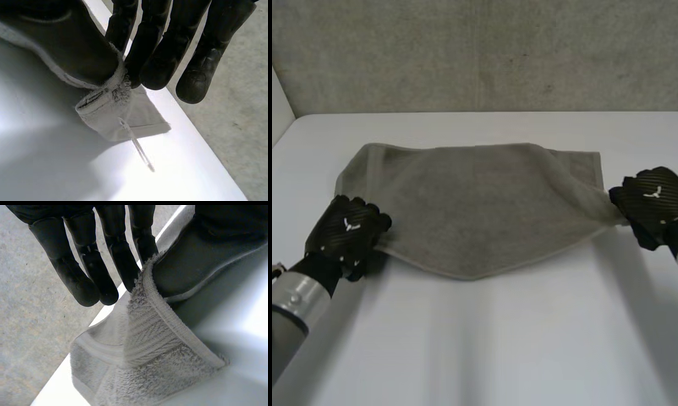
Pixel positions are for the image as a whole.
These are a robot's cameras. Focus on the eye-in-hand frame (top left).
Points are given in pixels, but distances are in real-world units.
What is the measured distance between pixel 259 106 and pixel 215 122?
13.2cm

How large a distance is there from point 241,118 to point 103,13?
0.58m

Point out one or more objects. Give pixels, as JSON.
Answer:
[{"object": "loose thread", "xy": [140, 154]}]

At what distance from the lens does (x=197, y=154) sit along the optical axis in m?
0.53

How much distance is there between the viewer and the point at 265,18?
1.835 ft

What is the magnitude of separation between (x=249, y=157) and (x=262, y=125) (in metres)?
0.10

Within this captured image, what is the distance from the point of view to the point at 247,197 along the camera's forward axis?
618mm

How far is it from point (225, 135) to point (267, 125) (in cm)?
11.7

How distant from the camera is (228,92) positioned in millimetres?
618

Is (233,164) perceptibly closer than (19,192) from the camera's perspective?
No

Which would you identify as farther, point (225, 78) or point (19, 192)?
point (225, 78)

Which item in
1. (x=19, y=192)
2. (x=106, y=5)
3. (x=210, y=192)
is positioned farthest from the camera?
(x=106, y=5)

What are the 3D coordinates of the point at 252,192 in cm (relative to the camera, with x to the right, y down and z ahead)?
(36.1, 28.2, 61.2)

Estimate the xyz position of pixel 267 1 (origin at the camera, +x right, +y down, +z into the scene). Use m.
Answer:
(0.364, -0.269, 0.554)

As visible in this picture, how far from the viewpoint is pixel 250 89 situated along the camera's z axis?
59.0 cm

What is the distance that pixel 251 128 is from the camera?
1.961 ft

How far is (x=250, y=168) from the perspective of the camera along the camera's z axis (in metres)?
0.61

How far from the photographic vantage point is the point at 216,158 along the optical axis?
2.064 feet
